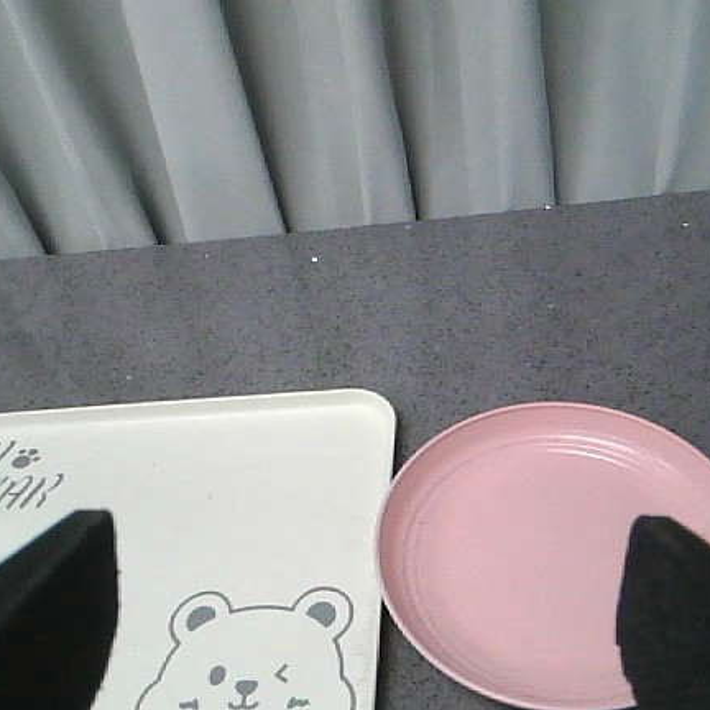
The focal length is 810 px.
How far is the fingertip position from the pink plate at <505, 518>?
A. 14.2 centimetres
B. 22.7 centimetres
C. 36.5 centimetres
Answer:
C.
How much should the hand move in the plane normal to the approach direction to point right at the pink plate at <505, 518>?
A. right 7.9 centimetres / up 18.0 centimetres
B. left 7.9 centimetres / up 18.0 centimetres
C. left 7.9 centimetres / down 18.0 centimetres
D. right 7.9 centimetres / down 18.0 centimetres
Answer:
D.
